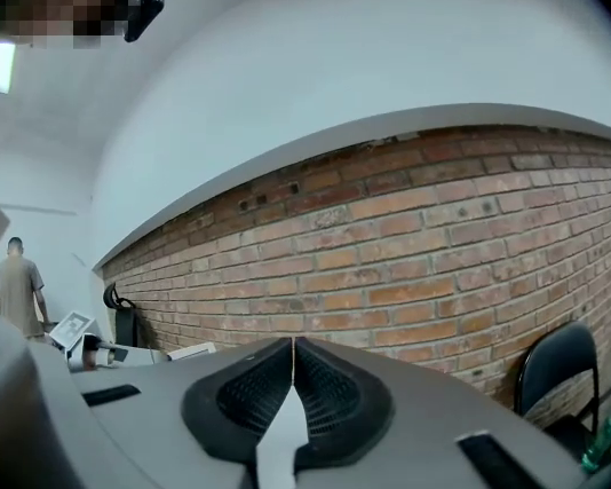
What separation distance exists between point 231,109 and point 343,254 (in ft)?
1.88

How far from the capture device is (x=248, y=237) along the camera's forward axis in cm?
57.3

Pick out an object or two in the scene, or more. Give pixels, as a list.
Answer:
- person (20, 286)

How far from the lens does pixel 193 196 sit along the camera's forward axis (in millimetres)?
534

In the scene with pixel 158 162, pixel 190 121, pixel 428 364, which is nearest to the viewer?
pixel 428 364

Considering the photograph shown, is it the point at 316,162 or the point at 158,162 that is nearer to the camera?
the point at 316,162

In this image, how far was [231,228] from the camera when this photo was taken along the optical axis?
0.60 m

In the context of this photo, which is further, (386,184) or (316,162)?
(316,162)

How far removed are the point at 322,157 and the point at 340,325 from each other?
0.50m

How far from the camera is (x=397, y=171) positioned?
0.43m

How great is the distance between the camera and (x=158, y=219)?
2.053 ft

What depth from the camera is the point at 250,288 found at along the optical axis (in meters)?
0.56

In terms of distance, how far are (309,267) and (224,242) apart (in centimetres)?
34.1

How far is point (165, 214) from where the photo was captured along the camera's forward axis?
1.979 feet

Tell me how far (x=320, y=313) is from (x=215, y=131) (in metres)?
0.66

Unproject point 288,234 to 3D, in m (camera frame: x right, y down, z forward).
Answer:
(-0.051, -0.032, 0.526)

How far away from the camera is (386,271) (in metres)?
0.43

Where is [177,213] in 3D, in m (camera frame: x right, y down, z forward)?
(-0.546, -0.138, 0.634)
